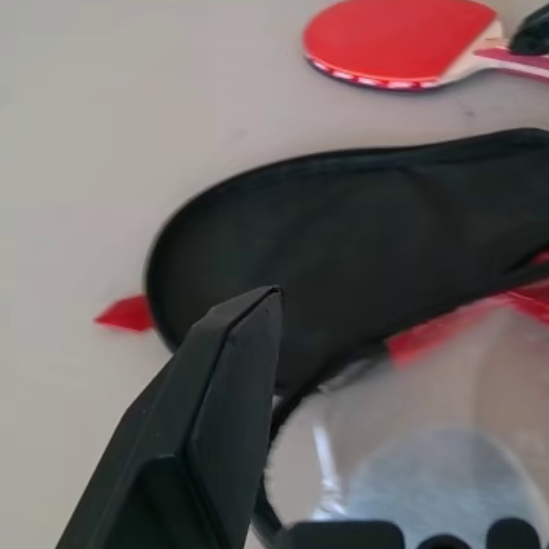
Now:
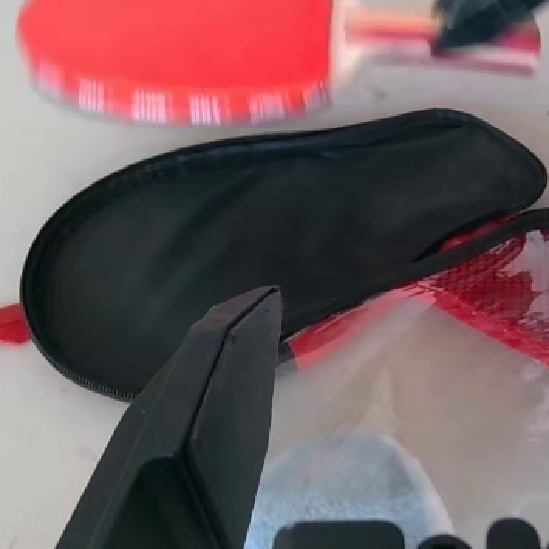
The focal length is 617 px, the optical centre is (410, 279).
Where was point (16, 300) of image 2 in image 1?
[140, 292]
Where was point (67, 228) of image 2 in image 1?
[182, 229]
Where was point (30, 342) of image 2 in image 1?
[151, 330]
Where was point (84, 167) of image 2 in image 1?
[196, 174]
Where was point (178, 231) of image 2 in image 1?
[282, 235]
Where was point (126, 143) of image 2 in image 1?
[233, 153]
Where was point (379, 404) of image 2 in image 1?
[470, 406]
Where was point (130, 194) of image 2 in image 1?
[239, 200]
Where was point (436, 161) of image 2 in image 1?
[525, 178]
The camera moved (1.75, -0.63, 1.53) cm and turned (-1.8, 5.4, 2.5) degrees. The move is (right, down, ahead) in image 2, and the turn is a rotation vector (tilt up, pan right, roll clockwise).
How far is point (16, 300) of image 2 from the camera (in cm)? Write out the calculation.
Same point in image 1: (140, 292)
Lens distortion: small
With the camera's turn undone = (140, 292) rotated by (1.8, -5.4, -2.5) degrees = (68, 286)
Disparity in x = 68 − 16 = 52 px
Pixels from centre = 68 − 410 = -342 px
Depth = (focal length × move right − pixels from centre × move ahead) / disparity = (617 × 1.75 − (-342) × 1.53) / 52 = (1079.75 − (-523.26)) / 52 = 1603.01 / 52 = 30.8 cm
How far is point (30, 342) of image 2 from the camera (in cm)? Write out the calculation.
Same point in image 1: (151, 330)
Lens distortion: small
With the camera's turn undone = (151, 330) rotated by (1.8, -5.4, -2.5) degrees = (83, 325)
Disparity in x = 83 − 30 = 53 px
Pixels from centre = 83 − 410 = -327 px
Depth = (focal length × move right − pixels from centre × move ahead) / disparity = (617 × 1.75 − (-327) × 1.53) / 53 = (1079.75 − (-500.31)) / 53 = 1580.06 / 53 = 29.8 cm
